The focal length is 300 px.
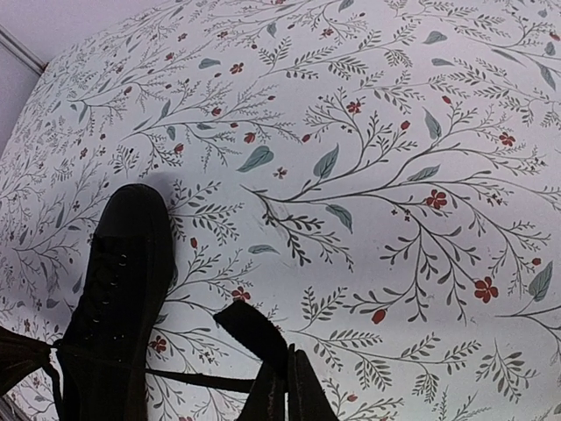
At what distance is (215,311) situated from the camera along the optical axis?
21.9 centimetres

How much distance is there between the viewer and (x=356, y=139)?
0.771 ft

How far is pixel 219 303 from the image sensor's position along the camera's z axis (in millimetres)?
221

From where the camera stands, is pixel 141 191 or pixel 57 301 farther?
pixel 57 301

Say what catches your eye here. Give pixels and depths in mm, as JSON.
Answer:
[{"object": "shoe", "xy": [117, 289], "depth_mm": 198}]

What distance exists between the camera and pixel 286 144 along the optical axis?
25.1 cm

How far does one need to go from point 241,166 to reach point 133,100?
0.21m

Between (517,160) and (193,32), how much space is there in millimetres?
416

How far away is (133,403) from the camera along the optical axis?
189 mm

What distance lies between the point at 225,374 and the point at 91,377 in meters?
0.10

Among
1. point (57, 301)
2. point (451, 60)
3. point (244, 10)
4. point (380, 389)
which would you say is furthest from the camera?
point (244, 10)

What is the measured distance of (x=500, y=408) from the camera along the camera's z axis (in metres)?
0.14

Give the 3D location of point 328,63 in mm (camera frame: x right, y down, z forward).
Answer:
(46, -144, 271)

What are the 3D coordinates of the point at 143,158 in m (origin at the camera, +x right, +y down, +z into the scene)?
(-0.150, -0.055, 0.297)

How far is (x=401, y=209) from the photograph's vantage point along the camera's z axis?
20.7cm

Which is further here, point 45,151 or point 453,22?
point 45,151

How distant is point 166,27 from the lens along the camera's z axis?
39.0 cm

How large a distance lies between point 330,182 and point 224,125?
12.1cm
